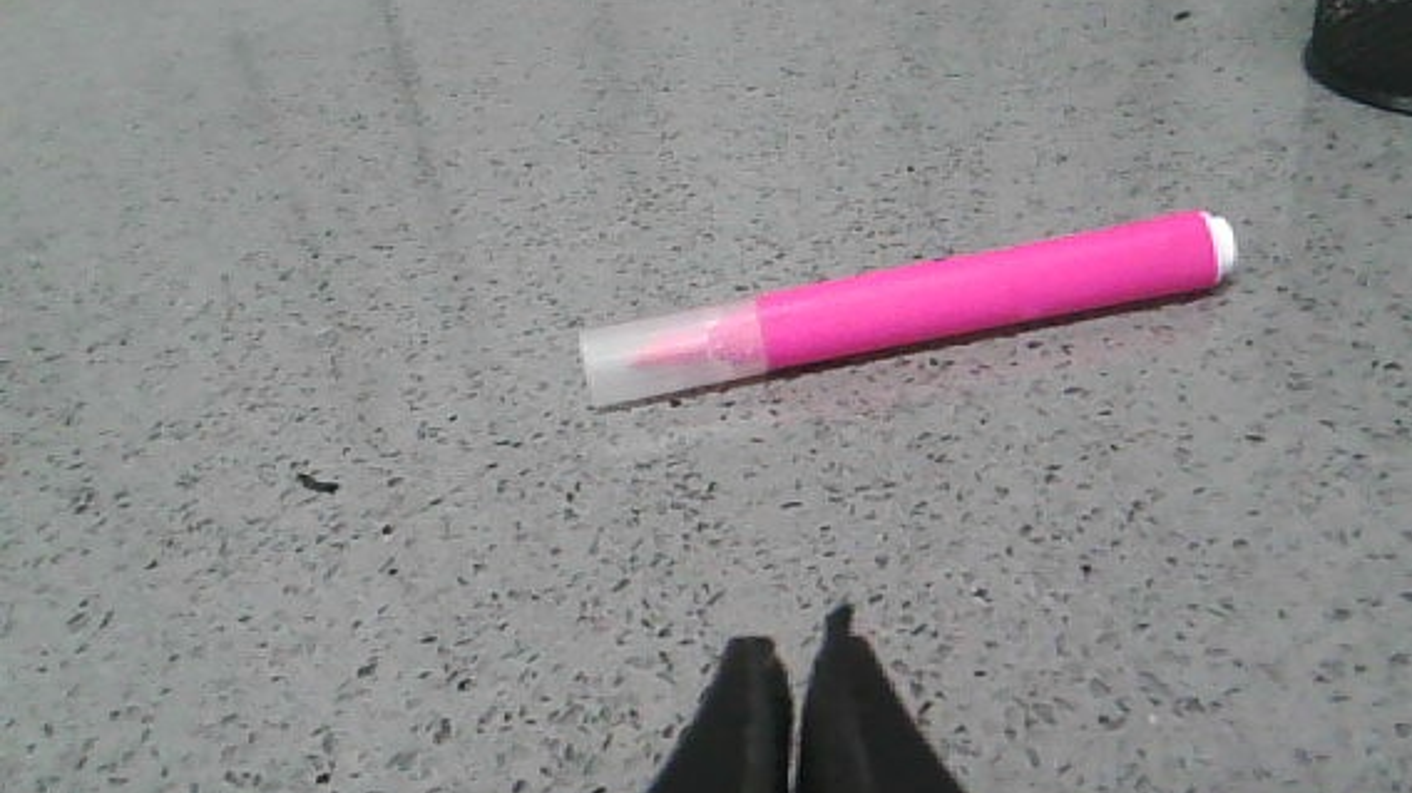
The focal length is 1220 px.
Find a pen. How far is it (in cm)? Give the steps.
Location: (911, 304)
Endpoints: (582, 371), (1236, 244)
Apparent size = sqrt((1236 - 582)**2 + (371 - 244)**2) = 666 px
Physical size ~ 13.0 cm
Distance from the camera = focal length * physical size / apparent size = 1220 * 13.0 / 666 = 23.8 cm
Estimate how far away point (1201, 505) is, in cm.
19.2
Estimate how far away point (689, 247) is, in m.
0.286
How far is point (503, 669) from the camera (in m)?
0.181
